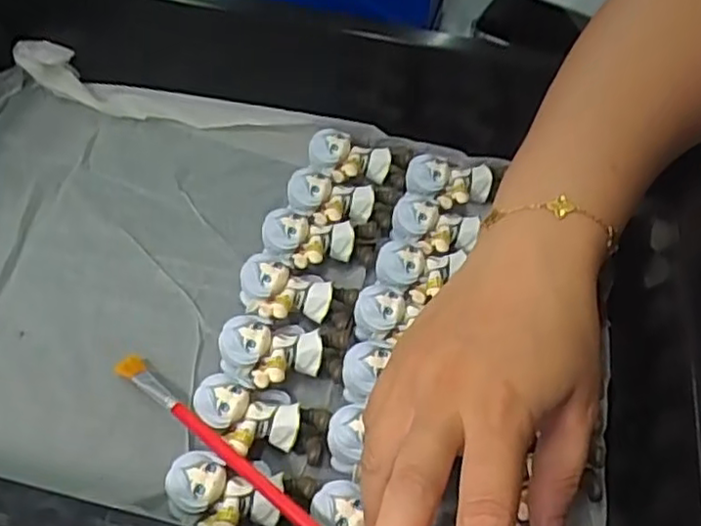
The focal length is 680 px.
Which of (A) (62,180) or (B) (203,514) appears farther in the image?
(A) (62,180)

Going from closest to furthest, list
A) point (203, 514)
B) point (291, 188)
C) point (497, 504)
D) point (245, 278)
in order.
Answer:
point (497, 504)
point (203, 514)
point (245, 278)
point (291, 188)

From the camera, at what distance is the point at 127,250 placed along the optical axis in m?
0.387

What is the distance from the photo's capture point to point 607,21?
0.328m

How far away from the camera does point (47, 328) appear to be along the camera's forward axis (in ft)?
1.166

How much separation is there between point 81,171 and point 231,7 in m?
0.137

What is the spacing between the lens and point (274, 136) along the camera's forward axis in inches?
17.48

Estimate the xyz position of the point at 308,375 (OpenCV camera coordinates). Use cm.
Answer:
(-2.1, 5.7, 34.3)

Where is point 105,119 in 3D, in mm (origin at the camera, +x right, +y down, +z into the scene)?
(-160, -93, 443)

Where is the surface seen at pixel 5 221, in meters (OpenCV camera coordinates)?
(-0.198, -0.024, 0.391)

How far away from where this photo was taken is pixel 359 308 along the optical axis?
35.1cm

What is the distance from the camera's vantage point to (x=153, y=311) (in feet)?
1.204

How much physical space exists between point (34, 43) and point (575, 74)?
0.325 m

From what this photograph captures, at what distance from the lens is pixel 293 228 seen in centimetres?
37.4

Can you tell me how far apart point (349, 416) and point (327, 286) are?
76 mm

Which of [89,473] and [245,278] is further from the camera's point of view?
[245,278]

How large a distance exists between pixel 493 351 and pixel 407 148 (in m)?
0.212

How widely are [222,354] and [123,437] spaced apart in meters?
0.059

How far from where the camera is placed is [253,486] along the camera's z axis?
0.941 feet

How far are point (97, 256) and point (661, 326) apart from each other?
0.309 m

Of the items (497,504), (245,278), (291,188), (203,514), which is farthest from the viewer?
(291,188)

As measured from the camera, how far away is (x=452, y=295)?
0.265 metres

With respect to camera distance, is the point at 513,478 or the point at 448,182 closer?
the point at 513,478
